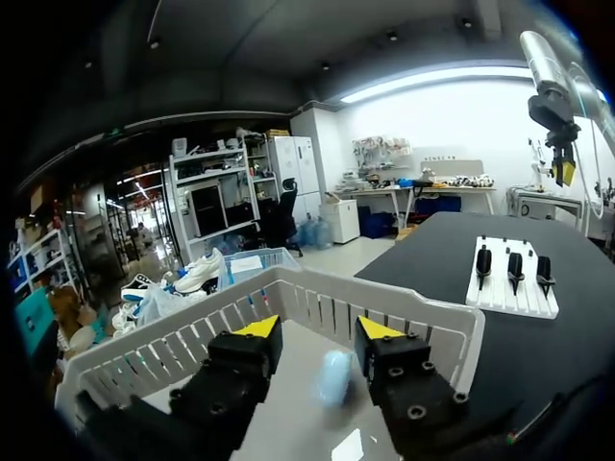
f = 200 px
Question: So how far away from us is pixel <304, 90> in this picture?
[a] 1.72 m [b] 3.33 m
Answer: b

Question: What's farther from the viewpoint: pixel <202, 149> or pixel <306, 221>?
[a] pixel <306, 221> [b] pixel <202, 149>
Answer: a

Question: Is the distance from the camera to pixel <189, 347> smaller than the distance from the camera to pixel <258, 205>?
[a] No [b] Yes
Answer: b

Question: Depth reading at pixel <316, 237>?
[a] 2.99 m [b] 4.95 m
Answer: a

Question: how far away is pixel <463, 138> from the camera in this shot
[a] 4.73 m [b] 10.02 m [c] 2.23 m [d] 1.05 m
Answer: c

